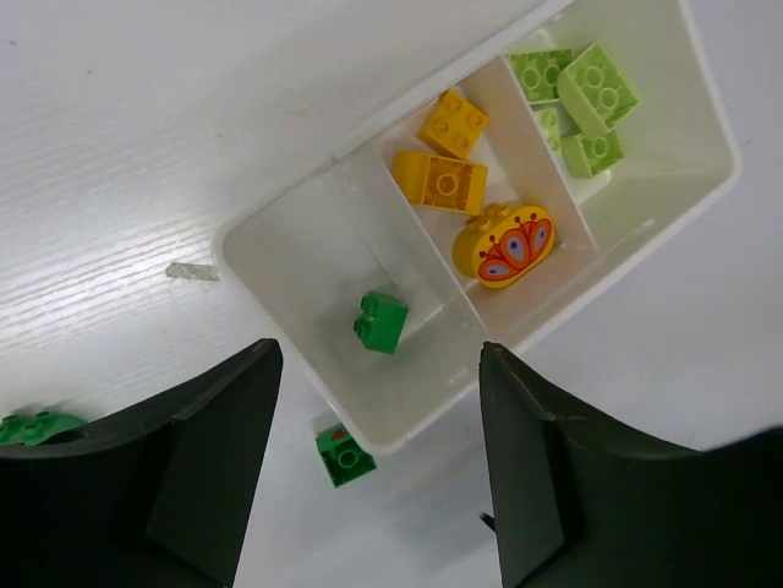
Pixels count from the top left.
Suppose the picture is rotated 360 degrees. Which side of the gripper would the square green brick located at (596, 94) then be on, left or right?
right
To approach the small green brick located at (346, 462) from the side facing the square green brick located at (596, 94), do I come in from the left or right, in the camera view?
right
